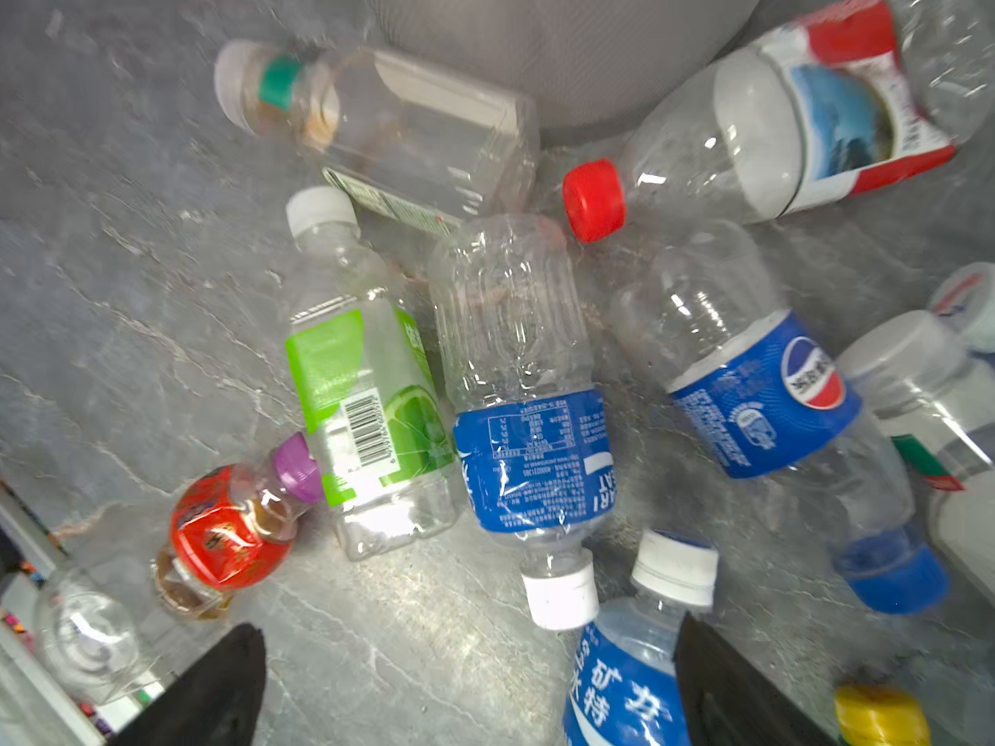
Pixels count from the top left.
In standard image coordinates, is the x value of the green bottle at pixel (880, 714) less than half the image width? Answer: no
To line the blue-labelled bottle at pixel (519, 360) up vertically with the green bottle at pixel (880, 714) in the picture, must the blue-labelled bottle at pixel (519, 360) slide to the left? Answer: no
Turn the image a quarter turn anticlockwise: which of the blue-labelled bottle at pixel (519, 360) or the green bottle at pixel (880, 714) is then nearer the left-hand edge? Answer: the blue-labelled bottle
